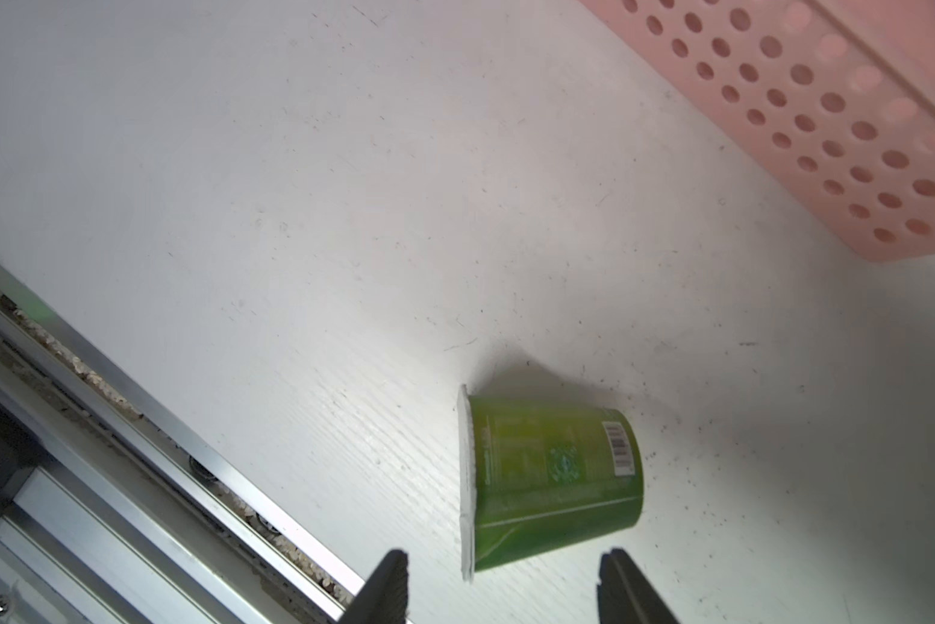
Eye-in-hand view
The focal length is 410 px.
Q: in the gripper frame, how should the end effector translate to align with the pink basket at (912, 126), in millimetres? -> 138 mm right, 86 mm up
